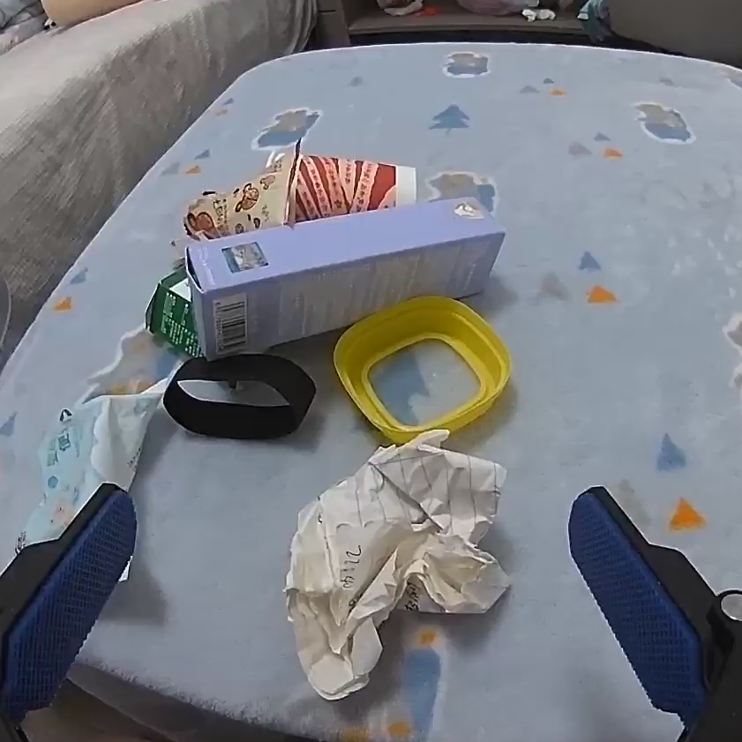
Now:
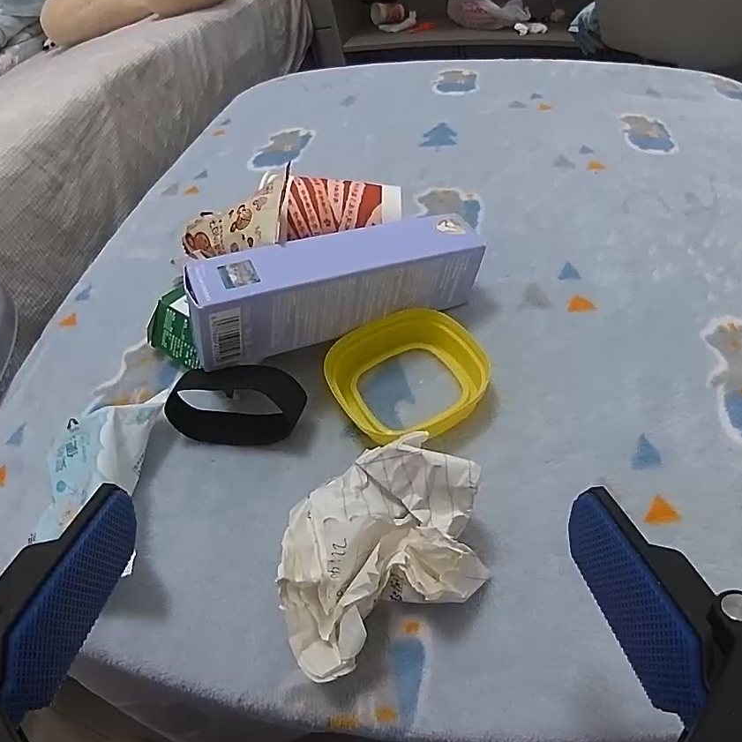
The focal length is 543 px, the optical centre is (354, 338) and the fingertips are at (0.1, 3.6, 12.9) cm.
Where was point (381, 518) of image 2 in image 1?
[398, 523]
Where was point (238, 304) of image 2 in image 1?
[244, 290]
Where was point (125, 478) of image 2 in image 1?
[121, 474]
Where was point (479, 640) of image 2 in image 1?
[496, 652]
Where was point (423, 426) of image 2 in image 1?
[441, 423]
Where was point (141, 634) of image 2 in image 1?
[140, 641]
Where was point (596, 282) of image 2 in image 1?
[615, 274]
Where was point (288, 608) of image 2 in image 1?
[296, 619]
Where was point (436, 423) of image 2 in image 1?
[453, 420]
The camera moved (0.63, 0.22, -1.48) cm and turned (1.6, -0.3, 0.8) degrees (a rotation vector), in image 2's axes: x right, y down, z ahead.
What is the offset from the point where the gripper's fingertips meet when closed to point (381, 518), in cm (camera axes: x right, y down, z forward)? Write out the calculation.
Match in image 1: (398, 523)
Lens distortion: small
Corrected for the turn = (398, 523) rotated by (-1.6, 0.3, -0.8) degrees = (404, 540)
Shift in x = 404 - 381 = 23 px
Pixels from centre = 404 - 354 = 50 px
Depth = (focal length * move right - pixels from centre * move ahead) / shift = (543 * 0.63 - 50 * (-1.48)) / 23 = (342.09 - (-74)) / 23 = 416.09 / 23 = 18.1 cm
Right of the camera ≈ 1.0 cm
Down from the camera ≈ 6.2 cm
From the fingertips = (right, down, depth) - fingertips = (1.0, 6.2, 18.1) - (0.1, 3.6, 12.9) = (0.9, 2.6, 5.2) cm
Between the fingers? no
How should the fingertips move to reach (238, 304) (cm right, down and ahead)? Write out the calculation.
Match in image 1: (244, 290)
Lens distortion: small
Corrected for the turn = (244, 290) rotated by (-1.6, 0.3, -0.8) degrees = (247, 307)
Shift in x = 247 - 238 = 9 px, too small to triangulate
Estimated depth ≈ 22.8 cm
Right of the camera = (x - centre x) * depth / focal length = (238 - 354) * 22.8 / 543 = -4.9 cm
Down from the camera = (y - centre y) * depth / focal length = (304 - 338) * 22.8 / 543 = -1.4 cm
From the fingertips = (right, down, depth) - fingertips = (-4.9, -1.4, 22.8) - (0.1, 3.6, 12.9) = (-5.0, -5.0, 9.9) cm
Between the fingers? no
